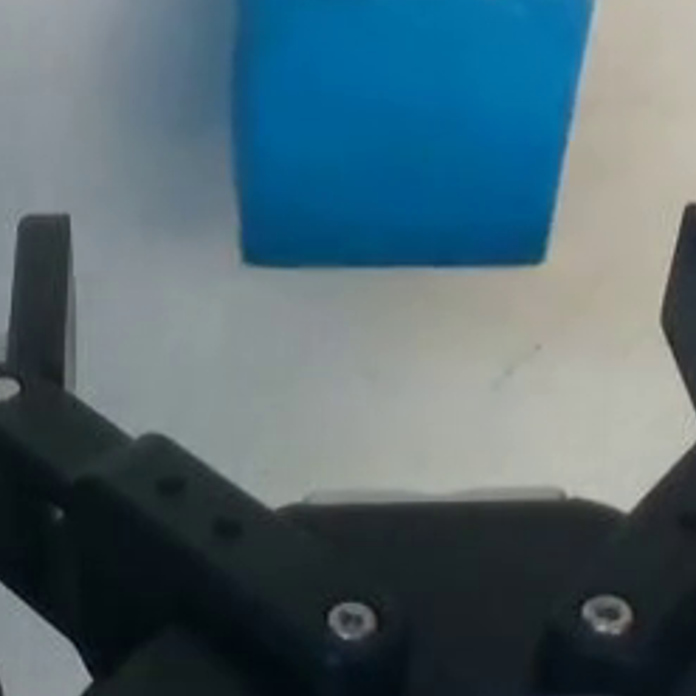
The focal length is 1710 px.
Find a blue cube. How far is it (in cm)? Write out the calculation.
Position in the image: (407, 63)
Edge pixels: (235, 66), (581, 66)
Apparent size = 581 - 235 = 346 px
Real size ~ 5.2 cm
Depth = focal length * real size / apparent size = 1710 * 5.2 / 346 = 25.7 cm
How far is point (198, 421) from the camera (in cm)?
36.3
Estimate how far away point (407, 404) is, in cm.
36.1
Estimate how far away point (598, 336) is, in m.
0.350
